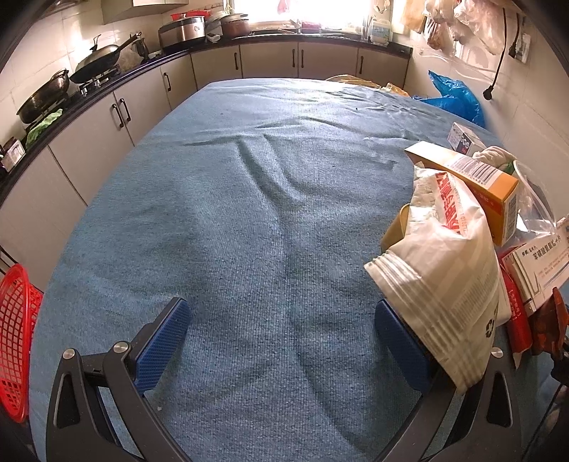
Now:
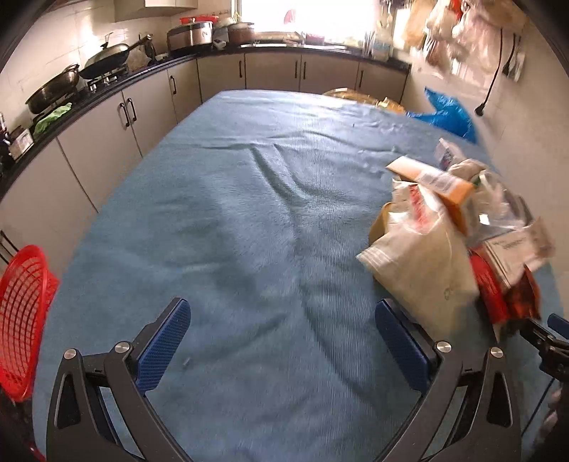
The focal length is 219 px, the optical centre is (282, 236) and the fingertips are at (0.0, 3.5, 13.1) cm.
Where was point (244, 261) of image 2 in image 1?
[221, 288]
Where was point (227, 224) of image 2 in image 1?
[203, 238]
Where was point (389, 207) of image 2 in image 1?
[409, 203]
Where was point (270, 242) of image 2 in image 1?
[254, 261]
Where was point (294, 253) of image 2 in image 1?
[284, 276]
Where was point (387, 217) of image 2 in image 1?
[407, 215]
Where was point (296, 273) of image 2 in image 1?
[287, 303]
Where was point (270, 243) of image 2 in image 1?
[254, 263]
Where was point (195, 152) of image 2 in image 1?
[175, 150]
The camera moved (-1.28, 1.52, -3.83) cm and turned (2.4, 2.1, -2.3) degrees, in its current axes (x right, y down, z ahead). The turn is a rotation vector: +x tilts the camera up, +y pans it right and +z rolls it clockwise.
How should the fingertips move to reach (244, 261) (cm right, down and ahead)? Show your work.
Match in image 1: (221, 288)
Lens distortion: small
Without the rotation = (221, 288) rotated by (-2.4, -2.1, 2.3) degrees = (209, 296)
Shift in x = 209 - 244 = -35 px
Pixels from centre = 209 - 282 = -73 px
Depth = (focal length × move right - pixels from centre × move ahead) / shift = (219 × (-1.28) - (-73) × (-3.83)) / (-35) = (-280.32 - 279.59) / (-35) = -559.91 / (-35) = 16.0 cm
Right of the camera = (x - centre x) × depth / focal length = (244 - 282) × 16.0 / 219 = -2.8 cm
Down from the camera = (y - centre y) × depth / focal length = (261 - 236) × 16.0 / 219 = 1.8 cm
Offset = (right, down, depth) - fingertips = (-2.8, 1.8, 16.0) - (0.0, 3.5, 13.1) = (-2.8, -1.7, 2.9) cm
Is that point where the fingertips would close? no
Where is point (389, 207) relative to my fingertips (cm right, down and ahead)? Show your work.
Match in image 1: (409, 203)
Lens distortion: too large to triangulate
Depth ≈ 14.7 cm
Right of the camera ≈ 7.8 cm
Down from the camera ≈ -2.2 cm
Offset = (right, down, depth) - fingertips = (7.8, -2.2, 14.7) - (0.0, 3.5, 13.1) = (7.8, -5.7, 1.6) cm
Is that point where the fingertips would close? no
